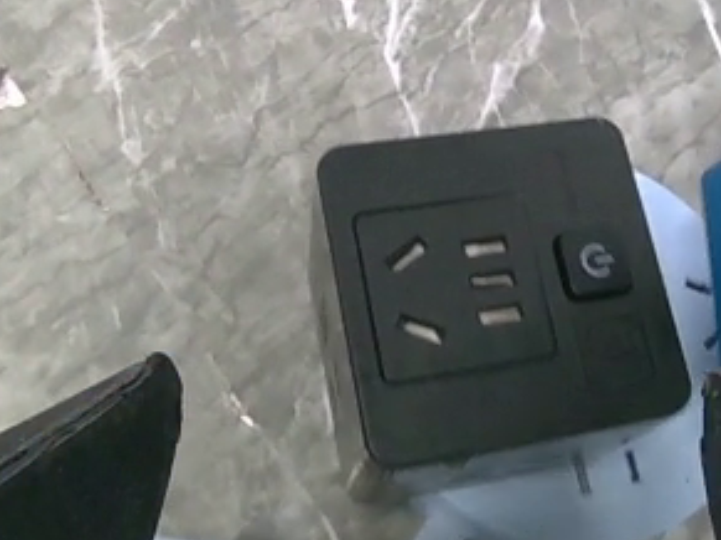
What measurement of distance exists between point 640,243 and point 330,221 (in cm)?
5.7

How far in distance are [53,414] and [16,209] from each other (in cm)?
14.6

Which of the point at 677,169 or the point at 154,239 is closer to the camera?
the point at 154,239

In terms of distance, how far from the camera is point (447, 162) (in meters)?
0.177

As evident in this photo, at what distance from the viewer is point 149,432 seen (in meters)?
0.141

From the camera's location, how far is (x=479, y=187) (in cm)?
17.6

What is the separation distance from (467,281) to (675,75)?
160 mm

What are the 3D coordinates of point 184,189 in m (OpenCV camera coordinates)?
(-0.046, -0.021, 0.264)

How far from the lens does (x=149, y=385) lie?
0.465 feet

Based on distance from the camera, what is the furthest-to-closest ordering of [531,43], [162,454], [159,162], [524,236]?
1. [531,43]
2. [159,162]
3. [524,236]
4. [162,454]

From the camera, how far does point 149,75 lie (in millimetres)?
275

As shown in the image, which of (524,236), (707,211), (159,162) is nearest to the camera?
(524,236)

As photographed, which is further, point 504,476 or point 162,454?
point 504,476

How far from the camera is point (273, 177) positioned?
0.268m

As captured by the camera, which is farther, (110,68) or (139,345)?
(110,68)

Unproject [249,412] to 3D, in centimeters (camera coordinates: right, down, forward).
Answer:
(-2.7, 3.5, 24.6)

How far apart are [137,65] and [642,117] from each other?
0.147 m

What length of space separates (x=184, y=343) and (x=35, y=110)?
0.076 metres

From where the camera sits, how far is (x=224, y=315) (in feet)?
0.831

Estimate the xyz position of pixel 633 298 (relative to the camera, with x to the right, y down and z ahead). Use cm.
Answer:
(4.9, 0.5, 17.1)

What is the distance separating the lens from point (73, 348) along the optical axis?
0.810 feet

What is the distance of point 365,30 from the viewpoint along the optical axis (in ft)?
0.940

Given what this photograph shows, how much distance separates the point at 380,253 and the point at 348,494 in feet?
0.301
